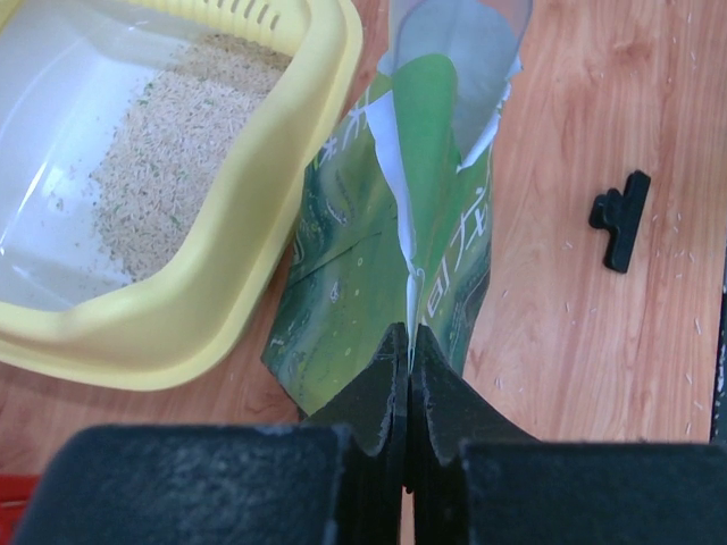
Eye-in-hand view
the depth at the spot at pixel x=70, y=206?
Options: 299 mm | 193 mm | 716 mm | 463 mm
463 mm
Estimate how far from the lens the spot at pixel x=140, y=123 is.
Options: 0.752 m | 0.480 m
0.480 m
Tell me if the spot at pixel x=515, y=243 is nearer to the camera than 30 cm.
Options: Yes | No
No
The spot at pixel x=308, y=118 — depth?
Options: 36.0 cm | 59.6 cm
36.0 cm
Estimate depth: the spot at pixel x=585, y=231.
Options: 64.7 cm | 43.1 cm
43.1 cm
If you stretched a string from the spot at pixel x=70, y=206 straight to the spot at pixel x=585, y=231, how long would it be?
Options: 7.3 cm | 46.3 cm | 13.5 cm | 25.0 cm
46.3 cm
